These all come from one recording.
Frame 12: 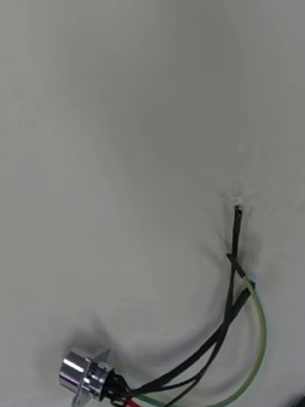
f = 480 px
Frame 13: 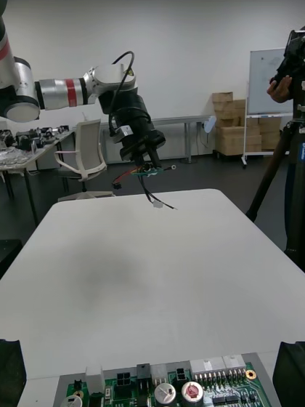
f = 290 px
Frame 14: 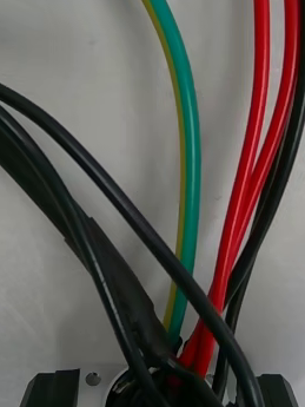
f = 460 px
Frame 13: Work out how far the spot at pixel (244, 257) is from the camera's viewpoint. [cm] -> 71.1
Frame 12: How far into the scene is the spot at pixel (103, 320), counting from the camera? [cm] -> 34.3
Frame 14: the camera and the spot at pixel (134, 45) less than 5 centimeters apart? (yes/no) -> No.
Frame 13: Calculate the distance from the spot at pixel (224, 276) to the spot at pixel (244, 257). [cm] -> 10.3
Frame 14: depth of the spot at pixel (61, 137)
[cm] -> 8.1
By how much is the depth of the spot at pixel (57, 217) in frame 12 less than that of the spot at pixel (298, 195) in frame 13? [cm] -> 62.3
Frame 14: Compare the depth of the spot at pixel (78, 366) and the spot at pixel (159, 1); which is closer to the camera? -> spot at pixel (159, 1)
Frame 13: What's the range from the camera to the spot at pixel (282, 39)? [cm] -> 464.7
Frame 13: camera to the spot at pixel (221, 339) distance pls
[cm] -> 46.9
